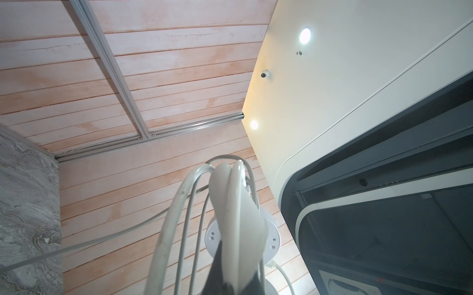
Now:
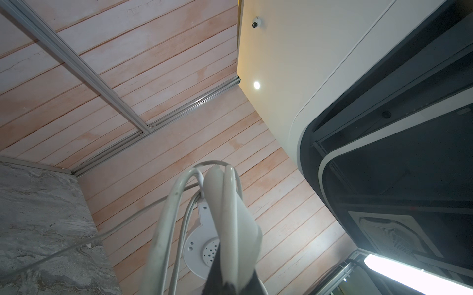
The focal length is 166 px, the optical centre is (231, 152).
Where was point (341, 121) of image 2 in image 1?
[324, 177]
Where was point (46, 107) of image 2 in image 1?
[62, 89]
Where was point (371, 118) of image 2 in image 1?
[350, 182]
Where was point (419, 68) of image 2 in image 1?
[393, 150]
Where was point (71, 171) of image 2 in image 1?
[55, 155]
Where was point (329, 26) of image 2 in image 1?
[324, 95]
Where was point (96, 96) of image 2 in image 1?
[112, 93]
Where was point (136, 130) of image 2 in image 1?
[136, 133]
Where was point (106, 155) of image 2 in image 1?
[97, 150]
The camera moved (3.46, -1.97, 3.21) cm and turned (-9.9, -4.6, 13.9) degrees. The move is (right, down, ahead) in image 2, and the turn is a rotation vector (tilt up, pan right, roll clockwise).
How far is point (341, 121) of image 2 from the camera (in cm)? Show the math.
Same point in image 1: (324, 177)
Lens distortion: small
Corrected for the turn = (324, 177) rotated by (9.9, 4.6, -13.9) degrees = (342, 123)
Parallax in y = 123 - 121 = 2 px, too small to triangulate
Depth ≈ 231.0 cm
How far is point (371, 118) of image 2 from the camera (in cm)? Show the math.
Same point in image 1: (350, 182)
Lens distortion: small
Corrected for the turn = (350, 182) rotated by (9.9, 4.6, -13.9) degrees = (372, 121)
Parallax in y = 121 - 118 = 3 px, too small to triangulate
Depth ≈ 229.0 cm
